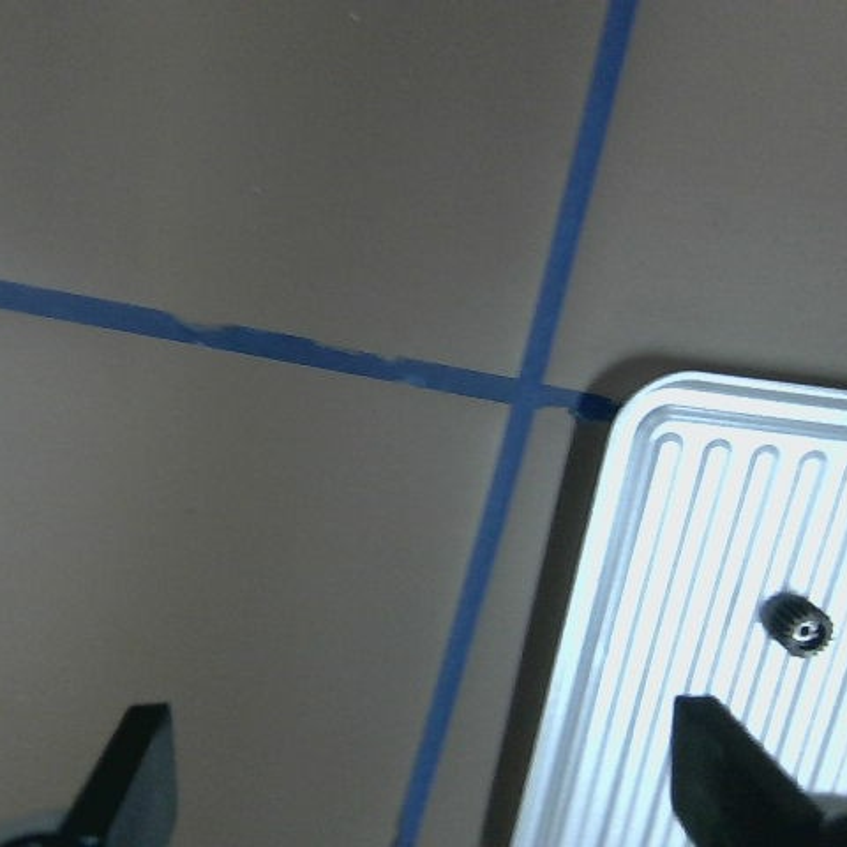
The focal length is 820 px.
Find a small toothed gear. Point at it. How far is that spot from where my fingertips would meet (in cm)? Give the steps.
Where the fingertips would meet: pixel (416, 719), depth: about 16.0 cm
Small toothed gear: pixel (798, 625), depth: about 32.8 cm
Forward = object depth - fingertip depth = 32.8 - 16.0 = 16.8 cm
Right of the fingertips: about 16.5 cm
Down from the fingertips: about 2.3 cm
Distance = sqrt(forward^2 + right^2 + down^2) = sqrt(16.8^2 + 16.5^2 + 2.3^2) = 23.7 cm
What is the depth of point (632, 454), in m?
0.316
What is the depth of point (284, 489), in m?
0.312
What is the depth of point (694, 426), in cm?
31.5
